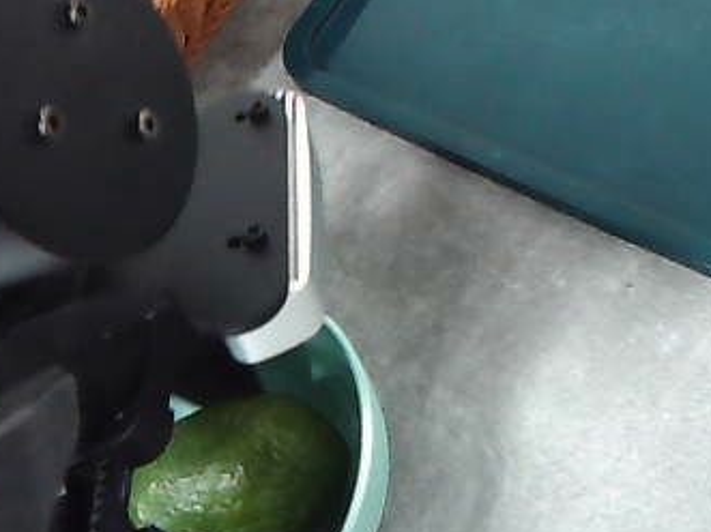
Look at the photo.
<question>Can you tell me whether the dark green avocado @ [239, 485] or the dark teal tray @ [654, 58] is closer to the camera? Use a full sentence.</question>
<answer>The nearer to the camera, of the dark green avocado @ [239, 485] and the dark teal tray @ [654, 58], is the dark green avocado.</answer>
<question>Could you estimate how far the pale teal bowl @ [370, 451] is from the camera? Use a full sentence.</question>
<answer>The pale teal bowl @ [370, 451] is at a depth of 0.288 m.</answer>
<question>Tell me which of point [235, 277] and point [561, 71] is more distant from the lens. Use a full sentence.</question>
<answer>Comparing point [235, 277] with point [561, 71], the object at greater depth is point [561, 71].</answer>
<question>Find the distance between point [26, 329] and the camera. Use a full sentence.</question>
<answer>From where the picture was taken, point [26, 329] is about 0.219 m away.</answer>
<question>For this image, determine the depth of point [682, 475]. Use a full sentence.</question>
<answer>Point [682, 475] is at a depth of 0.313 m.</answer>
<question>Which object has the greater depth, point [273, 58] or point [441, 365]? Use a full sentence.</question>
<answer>In terms of distance to the camera, between point [273, 58] and point [441, 365] the larger belongs to point [273, 58].</answer>
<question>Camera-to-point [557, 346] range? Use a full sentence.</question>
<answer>From the lens, point [557, 346] is about 0.345 m away.</answer>
